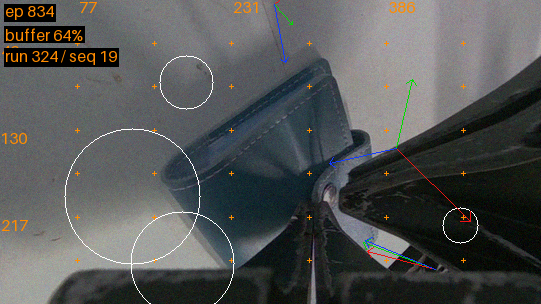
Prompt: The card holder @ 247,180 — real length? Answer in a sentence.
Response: The estimate for the length of the card holder @ 247,180 is 71 mm.

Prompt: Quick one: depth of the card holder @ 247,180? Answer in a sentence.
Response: Along the camera's viewing axis, the card holder @ 247,180 is 124 mm out.

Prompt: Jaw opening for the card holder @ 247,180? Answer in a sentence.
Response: For the card holder @ 247,180, the width is 41 mm.

